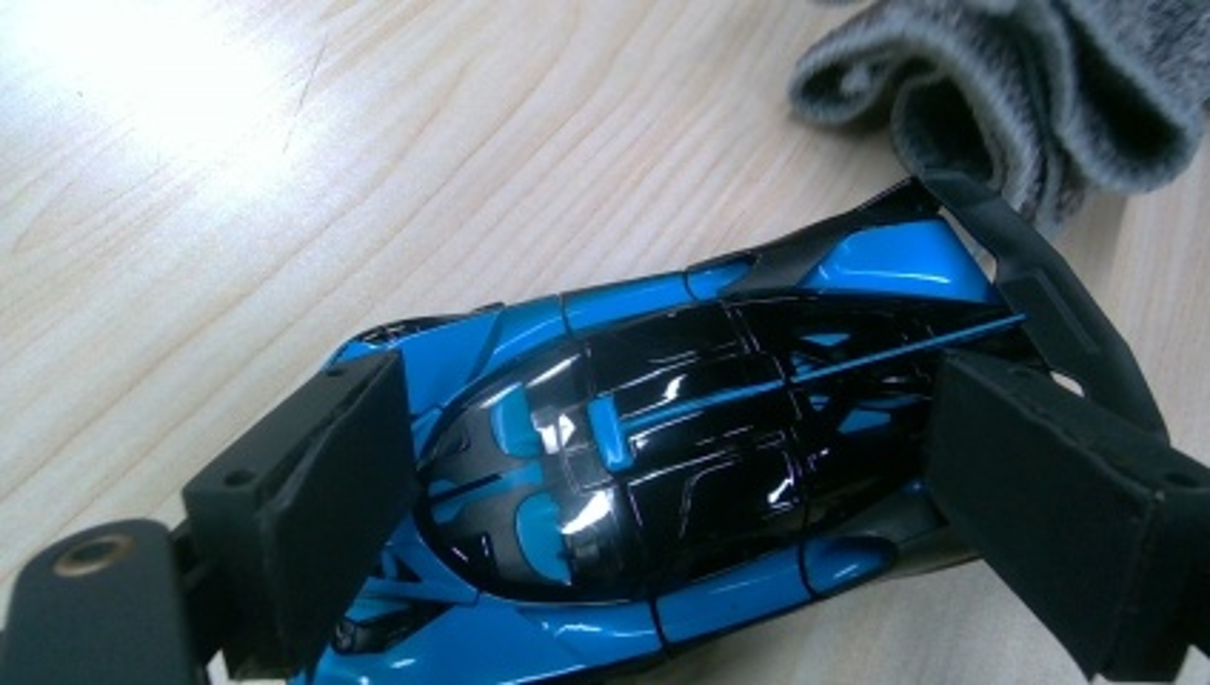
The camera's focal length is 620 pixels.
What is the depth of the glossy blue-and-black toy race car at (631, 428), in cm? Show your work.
Actual size ≈ 12.2 cm
Edges: (251, 432), (1161, 424)
Size in pixels = √((1161 − 251)² + (432 − 424)²) = 910 px
Depth = focal length × actual size / size in pixels = 620 × 12.2 / 910 = 8.3 cm
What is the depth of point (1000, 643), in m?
0.113
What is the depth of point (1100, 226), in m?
0.158
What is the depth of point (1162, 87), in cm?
11.8
